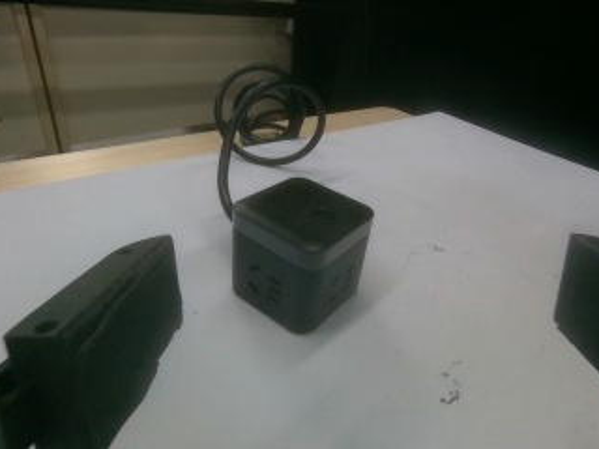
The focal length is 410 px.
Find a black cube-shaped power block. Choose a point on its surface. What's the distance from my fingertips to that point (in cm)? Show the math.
Where the fingertips would meet: at (362, 251), depth ≈ 11.4 cm
Black cube-shaped power block: at (302, 225), depth ≈ 20.3 cm
Forward = object depth - fingertip depth = 20.3 - 11.4 = 8.9 cm
Right of the fingertips ≈ -2.2 cm
Down from the fingertips ≈ -0.7 cm
Distance = √(forward² + right² + down²) = √(8.9² + (-2.2)² + (-0.7)²) = 9.2 cm
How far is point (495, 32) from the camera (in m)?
0.821
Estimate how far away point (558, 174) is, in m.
0.468
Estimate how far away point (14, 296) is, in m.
0.213
